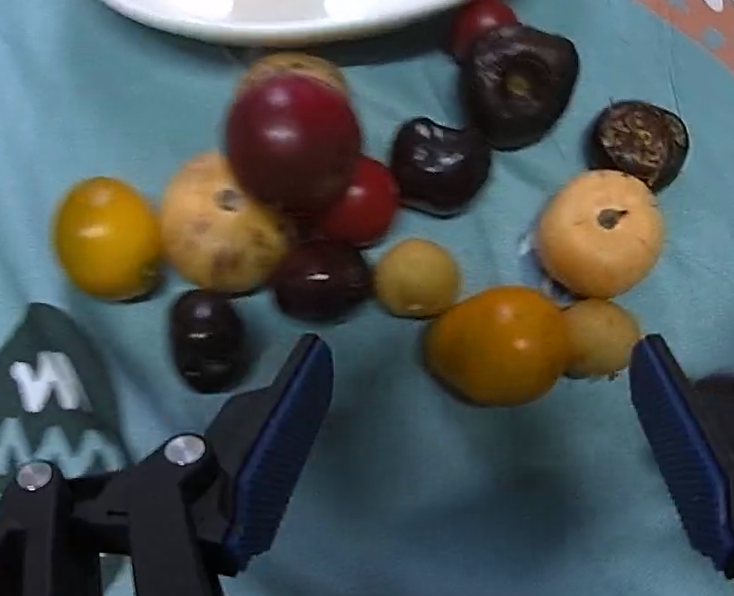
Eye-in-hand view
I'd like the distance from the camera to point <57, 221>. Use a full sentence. The camera is separated from point <57, 221> by 15.7 centimeters.
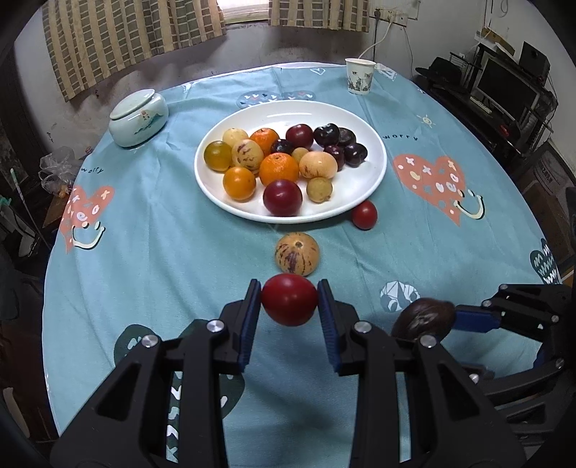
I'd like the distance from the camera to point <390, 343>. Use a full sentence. The camera is separated from point <390, 343> by 6.6 centimeters.
